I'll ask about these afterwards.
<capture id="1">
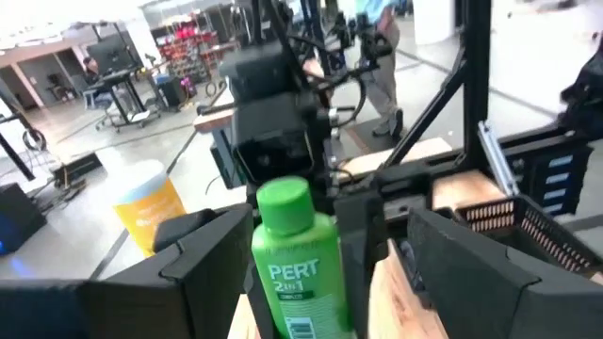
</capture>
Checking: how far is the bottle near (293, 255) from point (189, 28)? ~588 cm
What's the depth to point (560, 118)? ~70 cm
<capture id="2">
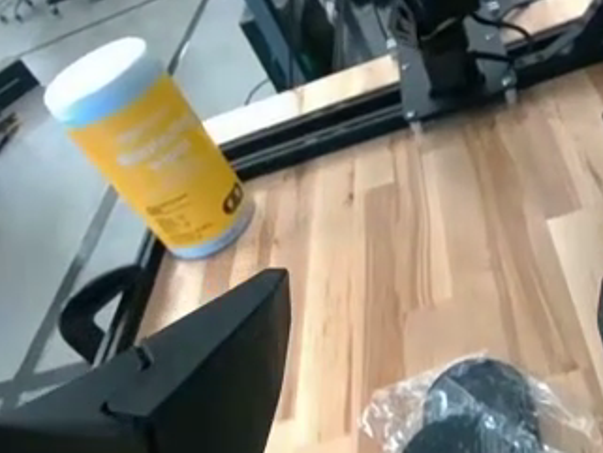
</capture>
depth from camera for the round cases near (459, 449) ~37 cm
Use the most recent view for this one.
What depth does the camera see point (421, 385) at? ~44 cm
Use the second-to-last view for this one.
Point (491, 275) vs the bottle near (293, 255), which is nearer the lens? point (491, 275)
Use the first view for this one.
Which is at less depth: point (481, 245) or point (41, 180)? point (481, 245)
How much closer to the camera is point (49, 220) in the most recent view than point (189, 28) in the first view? 201 cm
